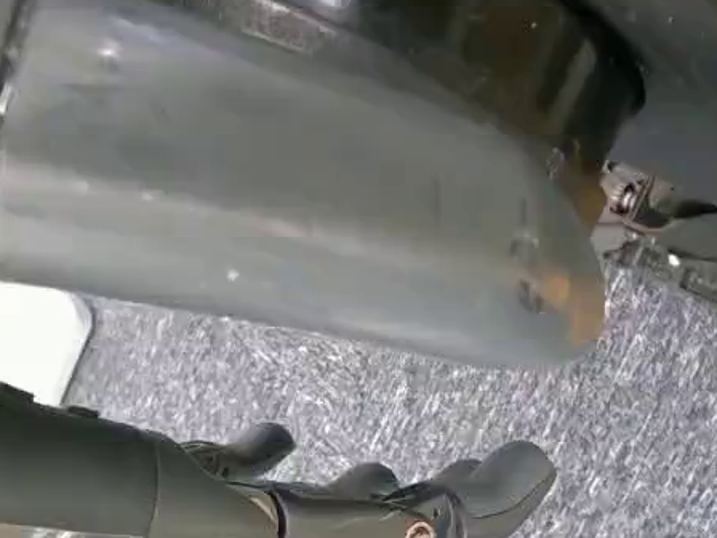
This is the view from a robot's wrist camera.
(1) Checking: how far is pixel <394, 29> from my camera right now, in mm?
Solution: 93
(2) How far is pixel <711, 514> away from pixel <373, 436>, in mm?
Solution: 335
(3) I'd like the distance from the camera to pixel <260, 370>. (in mm)
Solution: 847
(4) Camera distance of pixel <173, 381>, in mm?
Solution: 938
(5) Pixel <639, 348> and pixel <373, 436>: which of them is farther from the lens?
Solution: pixel <373, 436>
